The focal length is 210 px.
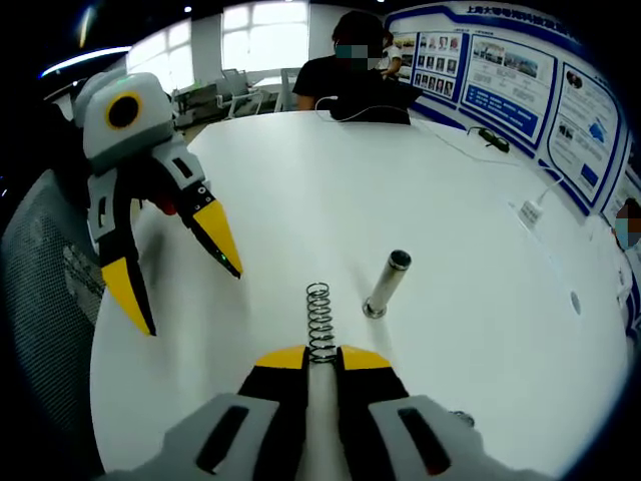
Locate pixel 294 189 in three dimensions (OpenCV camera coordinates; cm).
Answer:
(-3.3, -6.5, 23.1)

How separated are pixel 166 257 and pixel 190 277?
0.043 meters

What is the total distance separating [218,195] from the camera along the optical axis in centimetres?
22.3

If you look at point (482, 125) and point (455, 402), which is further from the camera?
point (482, 125)

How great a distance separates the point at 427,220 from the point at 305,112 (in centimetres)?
47.6

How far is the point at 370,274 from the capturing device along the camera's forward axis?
0.526 feet

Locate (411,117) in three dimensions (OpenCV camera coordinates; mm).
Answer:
(291, -433, 566)

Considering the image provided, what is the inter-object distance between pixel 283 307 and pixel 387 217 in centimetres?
13.3

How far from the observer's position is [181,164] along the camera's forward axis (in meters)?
0.116

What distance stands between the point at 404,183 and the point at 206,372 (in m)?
0.286

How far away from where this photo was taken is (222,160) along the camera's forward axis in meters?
0.288

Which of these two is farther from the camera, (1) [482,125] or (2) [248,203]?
(1) [482,125]

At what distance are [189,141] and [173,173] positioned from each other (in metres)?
3.516

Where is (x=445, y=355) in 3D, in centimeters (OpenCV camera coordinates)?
(8.4, 7.5, 11.5)

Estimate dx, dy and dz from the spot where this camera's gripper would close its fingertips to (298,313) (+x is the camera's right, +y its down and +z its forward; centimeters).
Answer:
(-2.1, -1.7, 1.2)

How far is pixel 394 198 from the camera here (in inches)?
9.04

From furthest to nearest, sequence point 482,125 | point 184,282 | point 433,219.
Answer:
1. point 482,125
2. point 433,219
3. point 184,282

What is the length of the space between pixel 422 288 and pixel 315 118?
1.532 feet

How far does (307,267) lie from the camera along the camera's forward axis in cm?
16.3

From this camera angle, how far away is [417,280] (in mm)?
157

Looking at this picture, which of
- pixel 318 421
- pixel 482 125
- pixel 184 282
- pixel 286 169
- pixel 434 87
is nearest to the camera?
pixel 318 421

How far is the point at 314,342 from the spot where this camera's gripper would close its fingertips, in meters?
0.010

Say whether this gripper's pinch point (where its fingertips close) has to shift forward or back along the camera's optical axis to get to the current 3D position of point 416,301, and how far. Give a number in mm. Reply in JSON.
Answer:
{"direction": "forward", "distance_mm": 19}

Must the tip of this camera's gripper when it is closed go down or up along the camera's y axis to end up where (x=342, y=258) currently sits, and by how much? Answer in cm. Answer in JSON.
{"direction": "up", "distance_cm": 5.3}

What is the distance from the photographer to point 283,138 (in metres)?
0.345

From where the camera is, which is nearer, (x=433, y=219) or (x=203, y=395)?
(x=203, y=395)

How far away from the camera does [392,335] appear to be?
12.7 cm
